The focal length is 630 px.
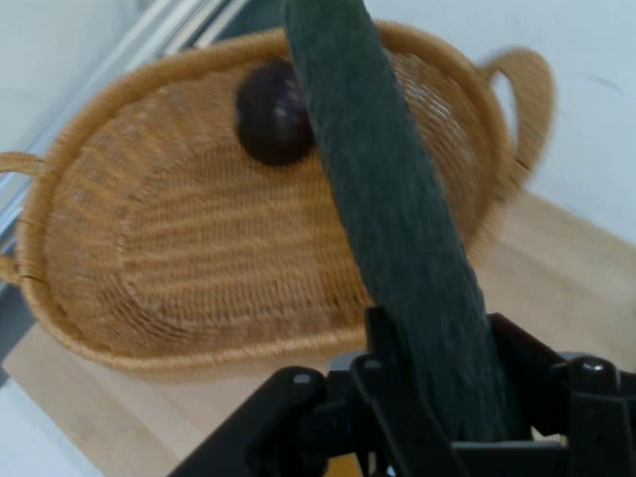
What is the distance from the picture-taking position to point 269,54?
506 mm

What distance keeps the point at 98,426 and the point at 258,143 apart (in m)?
0.245

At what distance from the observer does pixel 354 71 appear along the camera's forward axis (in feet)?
0.631

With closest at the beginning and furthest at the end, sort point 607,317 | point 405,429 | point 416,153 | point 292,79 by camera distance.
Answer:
point 405,429, point 416,153, point 607,317, point 292,79

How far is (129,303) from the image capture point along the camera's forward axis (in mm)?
503

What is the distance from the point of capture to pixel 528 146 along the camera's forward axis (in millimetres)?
380

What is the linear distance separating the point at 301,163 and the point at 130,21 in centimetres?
32.0

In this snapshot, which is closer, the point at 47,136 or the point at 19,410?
the point at 19,410

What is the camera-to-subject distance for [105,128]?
527 mm

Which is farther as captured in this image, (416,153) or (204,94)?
(204,94)

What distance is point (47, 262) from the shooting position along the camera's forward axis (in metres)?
0.485

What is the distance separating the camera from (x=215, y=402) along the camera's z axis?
0.461 m

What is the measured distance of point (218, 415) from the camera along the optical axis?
45.7 centimetres

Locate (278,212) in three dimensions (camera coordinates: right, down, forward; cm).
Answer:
(-3.2, -2.1, 50.5)

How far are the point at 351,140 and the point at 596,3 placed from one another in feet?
1.403

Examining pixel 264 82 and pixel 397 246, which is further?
pixel 264 82

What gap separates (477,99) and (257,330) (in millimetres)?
228

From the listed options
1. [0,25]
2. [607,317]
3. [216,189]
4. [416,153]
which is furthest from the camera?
[0,25]

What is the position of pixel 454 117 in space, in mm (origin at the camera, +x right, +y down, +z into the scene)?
(101, -89, 461)

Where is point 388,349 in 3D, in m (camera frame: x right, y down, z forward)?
(0.016, 0.026, 0.145)

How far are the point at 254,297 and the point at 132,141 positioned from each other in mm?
181

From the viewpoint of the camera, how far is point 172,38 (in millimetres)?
690

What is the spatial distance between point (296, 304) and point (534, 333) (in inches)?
6.62
